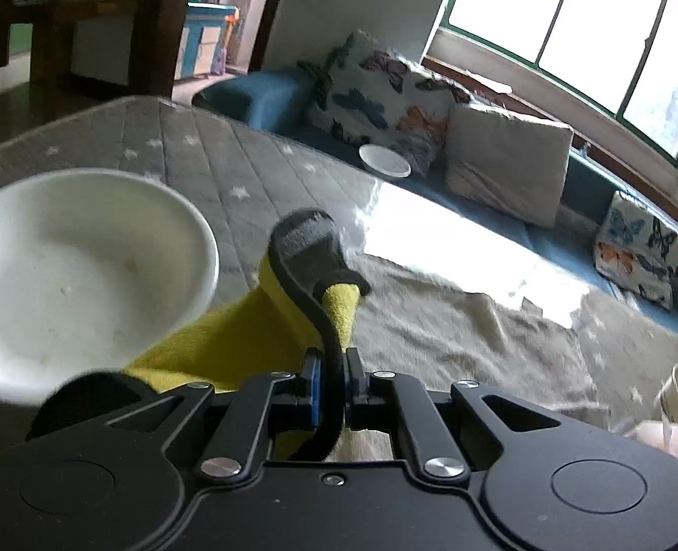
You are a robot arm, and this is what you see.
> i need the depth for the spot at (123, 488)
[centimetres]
Approximately 4.5 cm.
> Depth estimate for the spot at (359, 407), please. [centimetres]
I'd estimate 9.4 cm.
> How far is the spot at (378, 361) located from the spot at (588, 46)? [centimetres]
They're about 179.2 cm apart.
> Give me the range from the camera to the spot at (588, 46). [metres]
Somewhere near 1.183 m.
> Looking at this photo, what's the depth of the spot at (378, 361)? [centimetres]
Looks like 21.4 cm.
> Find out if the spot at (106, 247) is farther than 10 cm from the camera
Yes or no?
Yes.
